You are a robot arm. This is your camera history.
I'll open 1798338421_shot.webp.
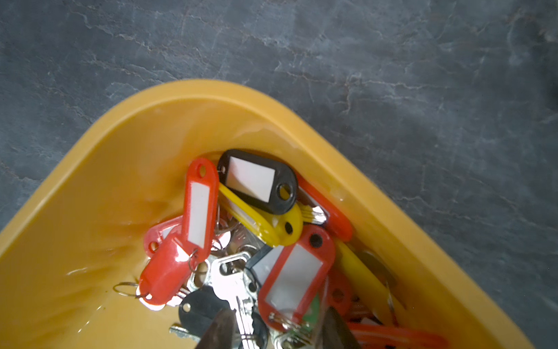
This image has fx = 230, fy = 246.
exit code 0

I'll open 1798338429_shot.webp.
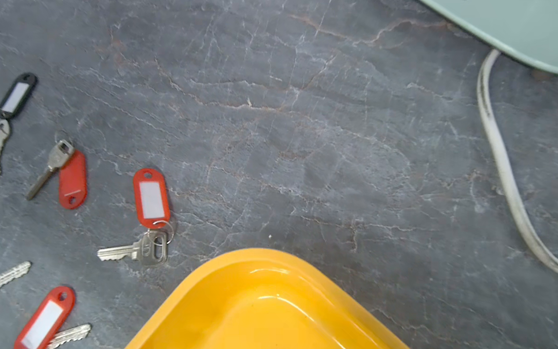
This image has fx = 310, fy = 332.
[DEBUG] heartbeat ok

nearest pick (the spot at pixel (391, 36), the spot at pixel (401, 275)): the spot at pixel (401, 275)
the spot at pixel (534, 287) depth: 19.1 cm
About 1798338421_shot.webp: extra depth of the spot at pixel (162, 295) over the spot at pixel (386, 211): 5.6 cm
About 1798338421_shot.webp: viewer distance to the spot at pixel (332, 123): 13.4 cm
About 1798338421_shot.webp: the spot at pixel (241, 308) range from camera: 10.8 cm
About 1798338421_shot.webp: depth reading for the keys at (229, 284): 10.8 cm
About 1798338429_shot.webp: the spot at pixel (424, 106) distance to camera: 24.5 cm
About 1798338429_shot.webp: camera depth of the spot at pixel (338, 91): 25.9 cm
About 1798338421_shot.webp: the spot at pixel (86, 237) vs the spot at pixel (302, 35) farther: the spot at pixel (302, 35)
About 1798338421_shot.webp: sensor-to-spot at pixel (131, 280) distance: 13.3 cm
